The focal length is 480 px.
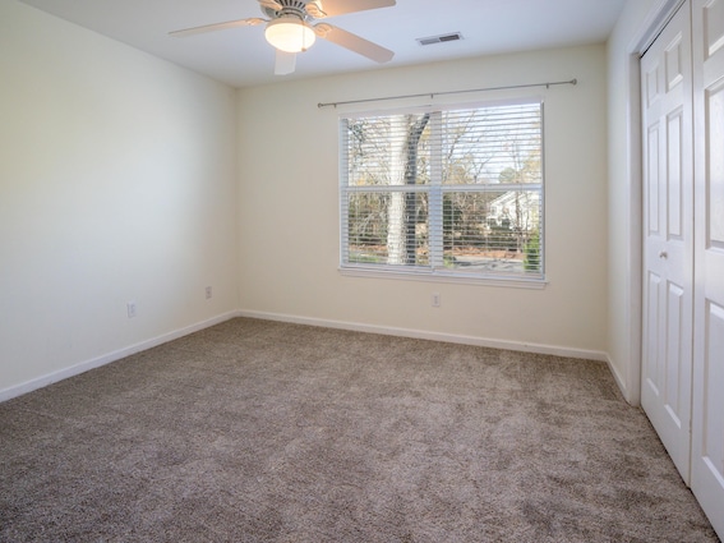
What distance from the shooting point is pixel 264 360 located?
12.4 ft

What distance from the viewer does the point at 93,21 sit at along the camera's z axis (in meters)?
3.30

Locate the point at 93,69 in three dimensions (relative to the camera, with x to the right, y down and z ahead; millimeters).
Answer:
(-1978, -1488, 3513)

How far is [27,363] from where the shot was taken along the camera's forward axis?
3.13 m

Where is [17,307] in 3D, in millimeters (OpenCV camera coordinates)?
(-2217, 230, 3057)

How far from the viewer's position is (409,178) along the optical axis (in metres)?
4.43

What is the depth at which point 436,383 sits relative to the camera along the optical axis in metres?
3.31

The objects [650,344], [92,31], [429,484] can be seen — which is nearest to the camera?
[429,484]

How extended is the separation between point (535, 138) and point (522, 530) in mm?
3101

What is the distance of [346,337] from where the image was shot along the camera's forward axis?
4.45m

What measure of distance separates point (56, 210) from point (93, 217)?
0.98ft

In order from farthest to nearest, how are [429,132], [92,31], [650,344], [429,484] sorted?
[429,132] > [92,31] > [650,344] > [429,484]

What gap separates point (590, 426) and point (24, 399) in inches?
134

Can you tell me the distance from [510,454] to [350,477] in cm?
80

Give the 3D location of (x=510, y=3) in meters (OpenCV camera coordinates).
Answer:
(0.94, -1.71, 3.05)

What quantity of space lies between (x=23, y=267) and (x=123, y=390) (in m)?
1.02

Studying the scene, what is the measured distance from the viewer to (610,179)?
3.54 metres

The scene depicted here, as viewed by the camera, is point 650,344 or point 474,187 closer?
point 650,344

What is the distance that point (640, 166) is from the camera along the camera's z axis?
2.86 meters

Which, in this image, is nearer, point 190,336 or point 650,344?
point 650,344

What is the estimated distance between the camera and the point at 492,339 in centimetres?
417

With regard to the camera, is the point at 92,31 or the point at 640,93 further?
the point at 92,31

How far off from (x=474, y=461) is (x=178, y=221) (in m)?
3.36
